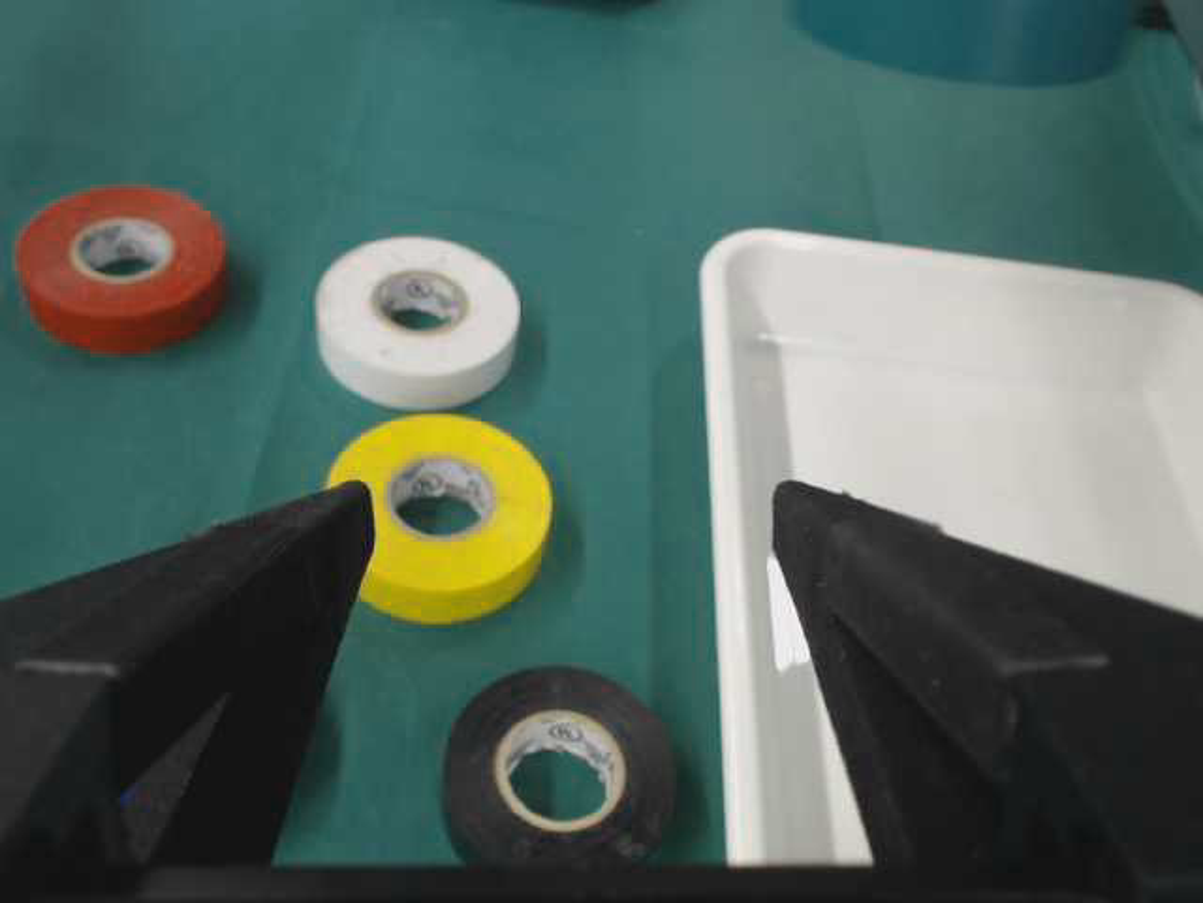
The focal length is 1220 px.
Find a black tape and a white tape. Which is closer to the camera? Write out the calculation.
Black tape: pixel (485, 828), depth ≈ 32.6 cm
White tape: pixel (420, 315), depth ≈ 47.1 cm
Comparison: 32.6 < 47.1
Answer: black tape
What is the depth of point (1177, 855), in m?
0.078
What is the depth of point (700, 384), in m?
0.473
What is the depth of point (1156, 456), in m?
0.486
